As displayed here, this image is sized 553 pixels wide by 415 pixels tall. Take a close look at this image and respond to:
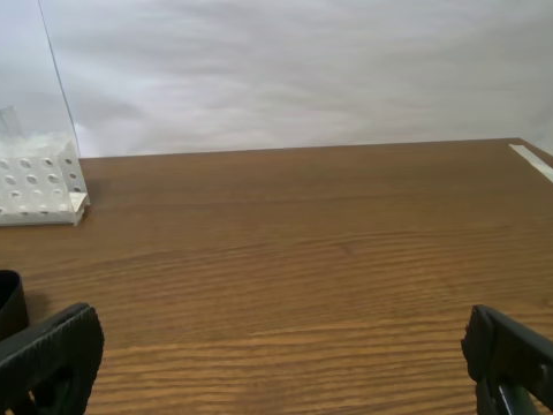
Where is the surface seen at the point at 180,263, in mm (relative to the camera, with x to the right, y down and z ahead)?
(-99, 58, 390)

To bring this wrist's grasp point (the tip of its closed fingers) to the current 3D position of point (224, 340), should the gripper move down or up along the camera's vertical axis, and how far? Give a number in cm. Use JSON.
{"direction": "down", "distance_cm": 7.8}

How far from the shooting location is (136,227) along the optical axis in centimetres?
44.4

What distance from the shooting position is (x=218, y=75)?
0.567m

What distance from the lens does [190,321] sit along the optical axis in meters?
0.326

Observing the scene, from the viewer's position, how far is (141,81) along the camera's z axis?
0.555 metres

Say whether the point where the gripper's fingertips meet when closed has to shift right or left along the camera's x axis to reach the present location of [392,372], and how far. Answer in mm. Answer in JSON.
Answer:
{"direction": "right", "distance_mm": 86}

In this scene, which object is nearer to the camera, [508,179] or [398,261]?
[398,261]

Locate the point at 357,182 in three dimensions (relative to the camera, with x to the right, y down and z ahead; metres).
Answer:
(0.118, -0.036, 0.547)

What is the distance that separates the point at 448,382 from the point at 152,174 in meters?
0.457

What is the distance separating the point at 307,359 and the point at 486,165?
48.0 centimetres

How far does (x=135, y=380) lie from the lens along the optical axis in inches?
10.88

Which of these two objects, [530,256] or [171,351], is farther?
[530,256]

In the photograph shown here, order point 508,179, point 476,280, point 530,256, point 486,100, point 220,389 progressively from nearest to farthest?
point 220,389 → point 476,280 → point 530,256 → point 508,179 → point 486,100

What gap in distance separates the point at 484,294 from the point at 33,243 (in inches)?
18.58

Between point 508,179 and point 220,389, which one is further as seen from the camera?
point 508,179

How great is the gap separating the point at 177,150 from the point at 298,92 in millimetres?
216

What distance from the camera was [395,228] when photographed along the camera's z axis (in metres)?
0.448

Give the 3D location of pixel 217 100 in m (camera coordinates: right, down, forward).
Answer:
(-0.092, -0.165, 0.587)

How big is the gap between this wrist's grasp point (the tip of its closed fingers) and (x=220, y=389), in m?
0.204

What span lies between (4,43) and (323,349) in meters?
0.559

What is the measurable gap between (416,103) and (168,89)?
405 mm

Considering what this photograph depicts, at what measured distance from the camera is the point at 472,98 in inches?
25.52

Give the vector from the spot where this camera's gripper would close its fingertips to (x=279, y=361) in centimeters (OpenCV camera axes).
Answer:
(0.1, 8.8, 19.3)

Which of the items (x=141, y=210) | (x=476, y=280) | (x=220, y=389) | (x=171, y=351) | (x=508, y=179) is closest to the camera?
(x=220, y=389)

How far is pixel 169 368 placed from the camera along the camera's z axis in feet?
0.938

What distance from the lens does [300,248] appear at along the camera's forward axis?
41.3 cm
